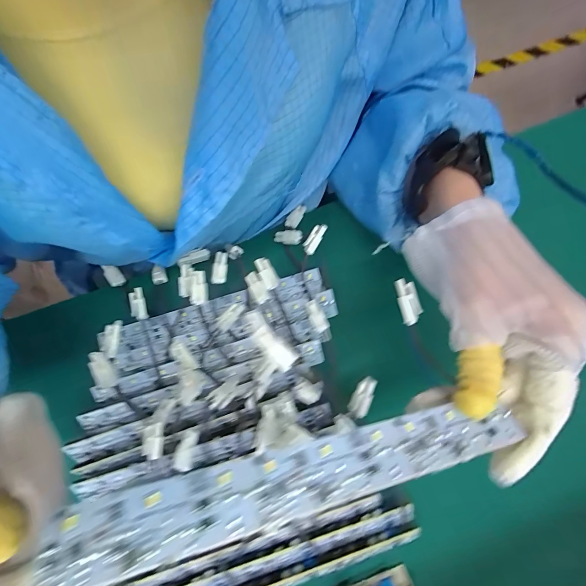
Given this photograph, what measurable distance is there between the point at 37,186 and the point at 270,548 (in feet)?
0.895

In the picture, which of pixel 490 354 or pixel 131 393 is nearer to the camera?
pixel 490 354

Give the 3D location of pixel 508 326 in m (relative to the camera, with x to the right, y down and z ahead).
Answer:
(0.109, 0.017, 0.169)

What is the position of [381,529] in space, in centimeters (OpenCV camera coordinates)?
(6.6, 17.6, 25.0)

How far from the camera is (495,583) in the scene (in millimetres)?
377

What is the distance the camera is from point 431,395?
0.179 m

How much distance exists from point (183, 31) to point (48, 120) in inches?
2.77

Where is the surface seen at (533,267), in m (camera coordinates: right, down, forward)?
(0.121, -0.013, 0.170)

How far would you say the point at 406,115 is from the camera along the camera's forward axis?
0.745 feet

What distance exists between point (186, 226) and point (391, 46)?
0.194m

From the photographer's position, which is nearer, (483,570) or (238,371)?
(238,371)

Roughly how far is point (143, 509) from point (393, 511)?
20.3 cm

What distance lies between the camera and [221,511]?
11.4cm

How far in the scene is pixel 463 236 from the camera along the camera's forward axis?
18.4 cm

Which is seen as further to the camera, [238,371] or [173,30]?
[238,371]

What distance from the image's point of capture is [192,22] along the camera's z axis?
14.9cm

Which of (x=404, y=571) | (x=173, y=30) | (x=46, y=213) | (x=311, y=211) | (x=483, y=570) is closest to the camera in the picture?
(x=173, y=30)

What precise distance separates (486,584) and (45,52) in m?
0.589

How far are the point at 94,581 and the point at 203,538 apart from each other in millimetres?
31

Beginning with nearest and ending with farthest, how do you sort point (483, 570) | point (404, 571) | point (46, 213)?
1. point (46, 213)
2. point (404, 571)
3. point (483, 570)

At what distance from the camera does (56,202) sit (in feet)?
0.554

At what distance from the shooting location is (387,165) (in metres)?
0.238

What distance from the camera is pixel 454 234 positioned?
187 mm
